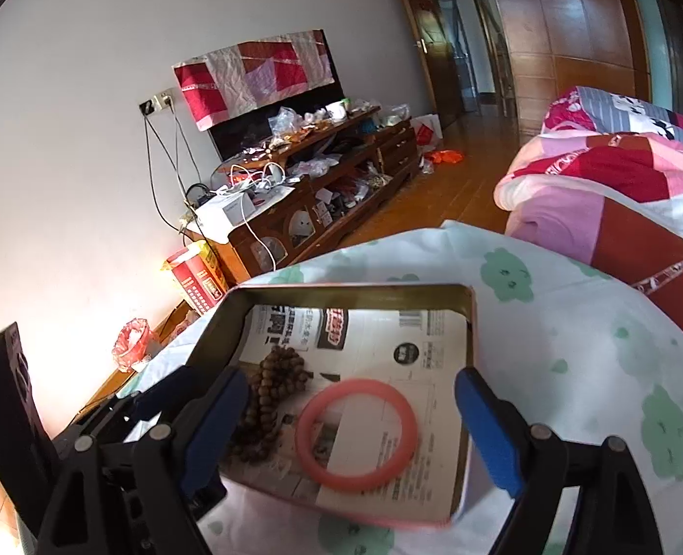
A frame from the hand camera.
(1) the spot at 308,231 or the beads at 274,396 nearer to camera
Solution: the beads at 274,396
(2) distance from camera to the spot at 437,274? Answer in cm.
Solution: 25.6 cm
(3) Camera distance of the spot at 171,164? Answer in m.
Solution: 1.166 m
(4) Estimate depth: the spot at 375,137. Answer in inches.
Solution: 59.8 in
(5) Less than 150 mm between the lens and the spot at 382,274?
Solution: no
